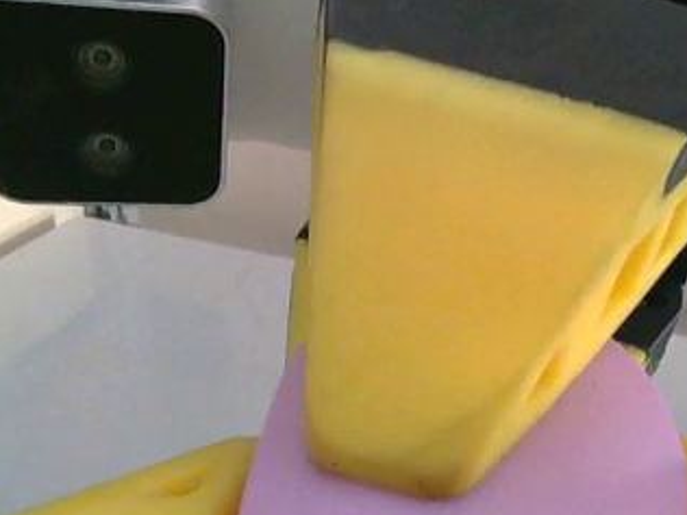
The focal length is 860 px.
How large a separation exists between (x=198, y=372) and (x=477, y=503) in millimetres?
581

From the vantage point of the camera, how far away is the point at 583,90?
74mm

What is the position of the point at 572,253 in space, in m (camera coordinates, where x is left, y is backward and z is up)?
(-0.019, -0.070, 0.000)

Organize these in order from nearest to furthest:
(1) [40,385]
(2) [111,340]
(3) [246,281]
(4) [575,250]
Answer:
1. (4) [575,250]
2. (1) [40,385]
3. (2) [111,340]
4. (3) [246,281]

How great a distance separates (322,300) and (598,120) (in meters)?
0.028

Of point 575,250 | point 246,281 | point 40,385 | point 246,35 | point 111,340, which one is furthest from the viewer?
point 246,281

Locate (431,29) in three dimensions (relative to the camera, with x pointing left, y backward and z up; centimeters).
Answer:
(-0.8, -8.0, 2.2)

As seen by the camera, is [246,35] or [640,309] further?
[246,35]

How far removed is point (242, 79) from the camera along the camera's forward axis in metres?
0.162

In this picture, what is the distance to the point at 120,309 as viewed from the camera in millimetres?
721

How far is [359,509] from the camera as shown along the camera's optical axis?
0.073 meters

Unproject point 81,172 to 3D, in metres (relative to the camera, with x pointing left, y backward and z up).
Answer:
(0.046, -0.156, 0.015)

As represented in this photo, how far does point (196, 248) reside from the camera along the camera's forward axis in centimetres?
81.3

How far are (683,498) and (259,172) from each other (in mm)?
804

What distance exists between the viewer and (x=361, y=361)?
73mm

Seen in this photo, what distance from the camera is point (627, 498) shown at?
0.074 metres

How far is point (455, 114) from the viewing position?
0.073 metres

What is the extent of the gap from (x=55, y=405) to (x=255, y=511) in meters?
0.571

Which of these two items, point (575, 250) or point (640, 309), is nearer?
point (575, 250)

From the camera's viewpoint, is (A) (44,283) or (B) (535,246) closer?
(B) (535,246)

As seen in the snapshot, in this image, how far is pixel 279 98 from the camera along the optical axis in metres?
0.163

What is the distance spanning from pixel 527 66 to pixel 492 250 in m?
0.019
